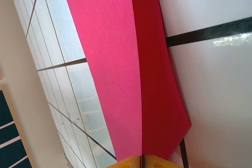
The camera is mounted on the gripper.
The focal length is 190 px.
* **vertical error from the gripper axis to the paper located at (114, 63), wrist view (mm):** up 37
* **forward reach from the jaw tips to the paper located at (114, 63) (mm):** 45
